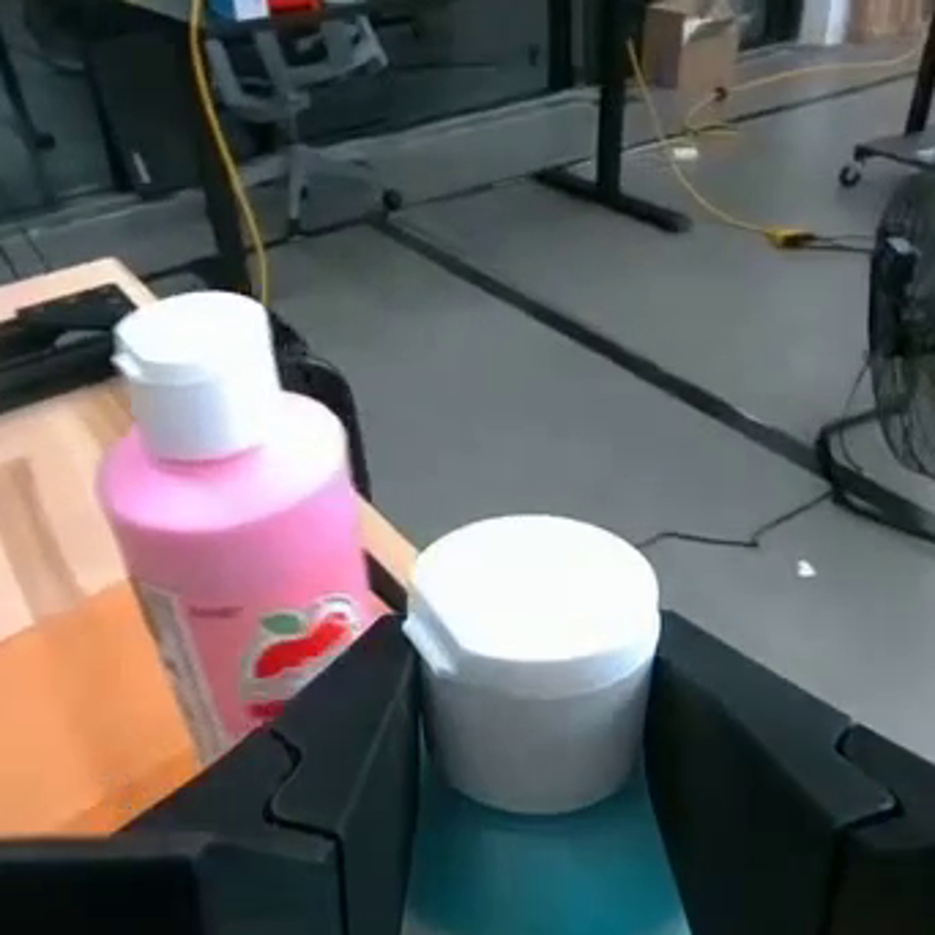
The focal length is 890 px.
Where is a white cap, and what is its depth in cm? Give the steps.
Location: (198, 340)
Edge pixels: (184, 297), (211, 458)
Size in pixels = √((211 - 184)² + (458 - 297)²) = 163 px
Real size ≈ 3.1 cm
Depth = focal length · real size / size in pixels = 890 · 3.1 / 163 = 16.9 cm
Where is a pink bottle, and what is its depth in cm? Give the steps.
Location: (222, 479)
Edge pixels: (125, 554), (347, 468)
Size in pixels = √((347 - 125)² + (554 - 468)²) = 238 px
Real size ≈ 4.6 cm
Depth = focal length · real size / size in pixels = 890 · 4.6 / 238 = 17.2 cm
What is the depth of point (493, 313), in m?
2.424
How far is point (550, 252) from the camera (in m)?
2.706
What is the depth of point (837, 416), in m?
1.913
